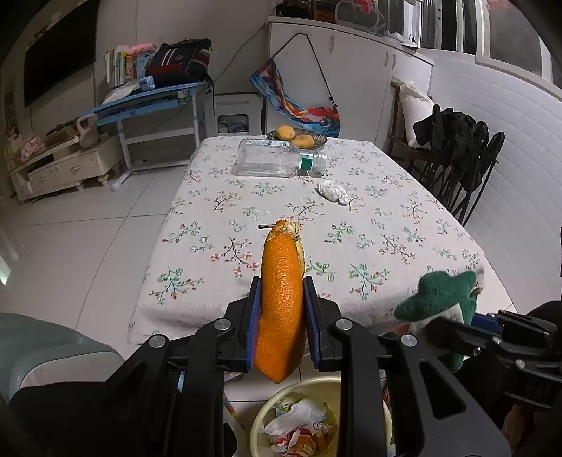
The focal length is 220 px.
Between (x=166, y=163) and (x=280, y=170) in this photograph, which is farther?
(x=166, y=163)

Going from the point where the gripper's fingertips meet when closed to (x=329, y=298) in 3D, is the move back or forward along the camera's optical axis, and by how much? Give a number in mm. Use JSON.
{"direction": "forward", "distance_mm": 64}

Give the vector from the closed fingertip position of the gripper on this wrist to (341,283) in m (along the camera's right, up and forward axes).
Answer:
(0.063, -0.022, 0.078)

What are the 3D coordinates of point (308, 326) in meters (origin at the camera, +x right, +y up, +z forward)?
(0.013, -0.044, 0.090)

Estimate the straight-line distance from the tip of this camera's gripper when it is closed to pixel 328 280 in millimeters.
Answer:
97

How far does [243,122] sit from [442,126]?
3.916ft

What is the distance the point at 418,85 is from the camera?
3.516ft

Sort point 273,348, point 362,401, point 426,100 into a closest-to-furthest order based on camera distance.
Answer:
point 362,401 → point 273,348 → point 426,100

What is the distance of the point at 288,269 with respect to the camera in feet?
0.369

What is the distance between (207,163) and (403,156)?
1339mm

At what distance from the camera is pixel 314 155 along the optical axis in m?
0.369

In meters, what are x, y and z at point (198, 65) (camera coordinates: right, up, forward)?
(-0.414, 0.836, 0.827)

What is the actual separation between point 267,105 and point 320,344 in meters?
1.356

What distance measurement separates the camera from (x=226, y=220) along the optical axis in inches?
10.98

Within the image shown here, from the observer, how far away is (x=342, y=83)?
3.584 ft

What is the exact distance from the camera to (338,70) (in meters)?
1.032

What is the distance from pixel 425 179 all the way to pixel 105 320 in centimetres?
179.9

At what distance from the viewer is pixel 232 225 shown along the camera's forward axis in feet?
0.890

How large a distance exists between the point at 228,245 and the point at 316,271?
0.103 metres

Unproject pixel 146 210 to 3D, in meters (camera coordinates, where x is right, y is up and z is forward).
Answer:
(-0.698, 0.092, 0.983)

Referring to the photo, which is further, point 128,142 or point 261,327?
point 128,142

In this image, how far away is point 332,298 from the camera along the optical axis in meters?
0.195

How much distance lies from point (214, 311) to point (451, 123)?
134.4 cm

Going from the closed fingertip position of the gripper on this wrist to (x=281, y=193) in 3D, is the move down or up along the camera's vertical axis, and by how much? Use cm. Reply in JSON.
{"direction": "up", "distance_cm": 9.0}

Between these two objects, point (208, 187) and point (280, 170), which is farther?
point (280, 170)

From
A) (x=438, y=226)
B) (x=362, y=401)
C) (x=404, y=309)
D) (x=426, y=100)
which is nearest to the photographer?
(x=362, y=401)

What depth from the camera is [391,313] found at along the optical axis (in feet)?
0.695
